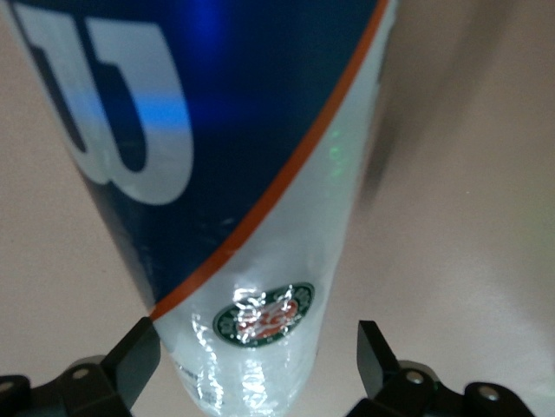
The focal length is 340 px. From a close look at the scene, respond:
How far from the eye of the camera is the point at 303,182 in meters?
0.08

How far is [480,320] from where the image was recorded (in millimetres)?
279

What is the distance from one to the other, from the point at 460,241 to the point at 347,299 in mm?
80

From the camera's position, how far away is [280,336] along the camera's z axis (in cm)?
10.3

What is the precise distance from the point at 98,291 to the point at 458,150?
0.20 meters

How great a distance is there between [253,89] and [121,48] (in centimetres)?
2.6

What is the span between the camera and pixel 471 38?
0.378ft

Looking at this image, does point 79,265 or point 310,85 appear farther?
point 79,265

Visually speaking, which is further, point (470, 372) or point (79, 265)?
point (470, 372)

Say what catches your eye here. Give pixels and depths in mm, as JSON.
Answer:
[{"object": "tennis ball can", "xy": [225, 173], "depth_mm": 74}]

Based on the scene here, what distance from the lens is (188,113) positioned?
69mm

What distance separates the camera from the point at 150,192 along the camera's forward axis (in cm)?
7.5

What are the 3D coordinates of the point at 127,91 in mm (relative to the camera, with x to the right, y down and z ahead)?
(-31, -24, 67)

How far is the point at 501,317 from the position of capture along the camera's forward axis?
28.1 cm

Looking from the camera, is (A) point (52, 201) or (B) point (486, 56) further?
(A) point (52, 201)

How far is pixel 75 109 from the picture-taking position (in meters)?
0.07

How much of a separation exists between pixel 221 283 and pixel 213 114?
0.04 meters

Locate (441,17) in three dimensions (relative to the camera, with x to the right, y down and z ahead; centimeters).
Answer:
(5.3, -6.4, 10.9)
